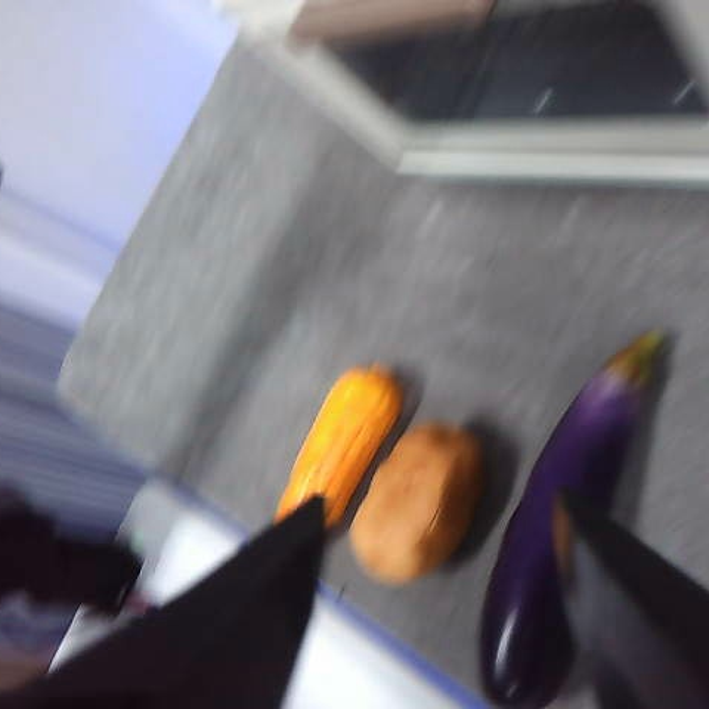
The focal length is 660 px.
If the robot picked up the eggplant, it would carry it to the potato by moving it to the left in the frame.
Vertical direction in the photo, the potato to the eggplant: down.
